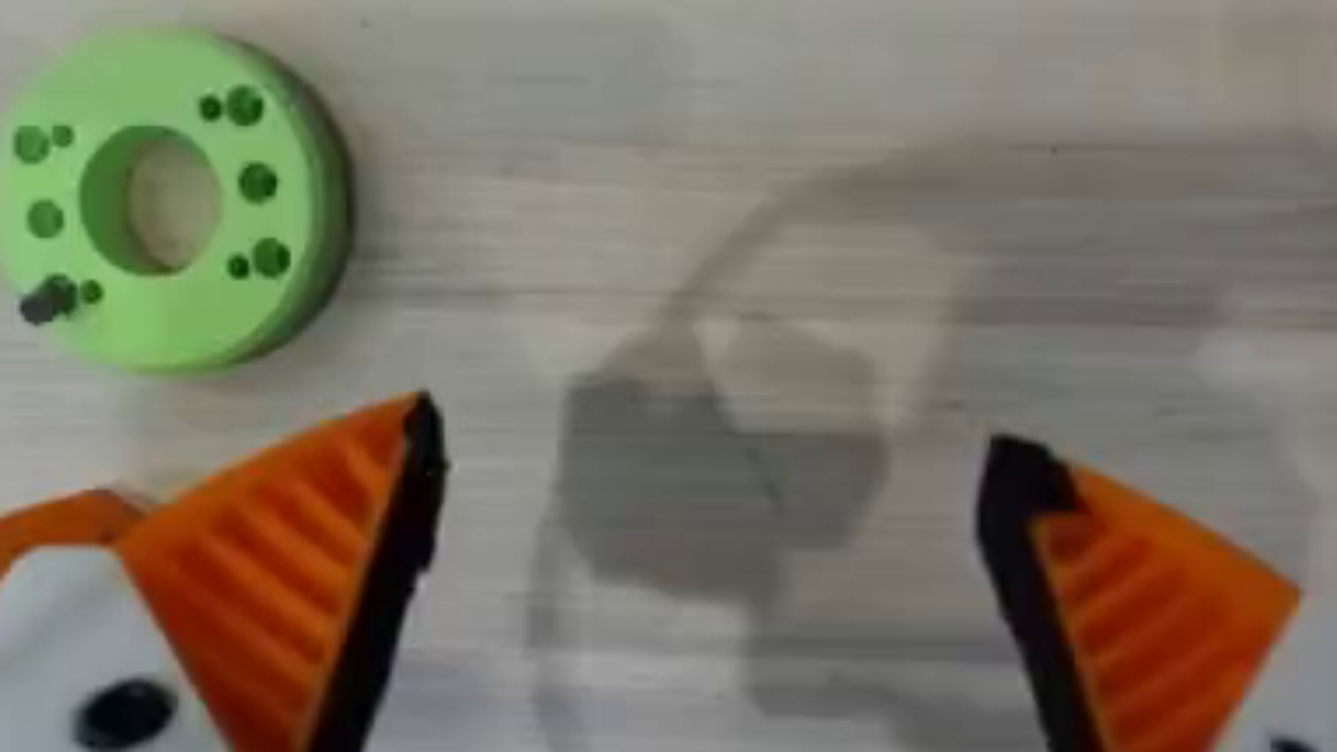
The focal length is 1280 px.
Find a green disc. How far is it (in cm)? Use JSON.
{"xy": [166, 85], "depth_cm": 31.9}
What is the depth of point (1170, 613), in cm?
17.3
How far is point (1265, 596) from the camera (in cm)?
17.5
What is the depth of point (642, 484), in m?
0.335
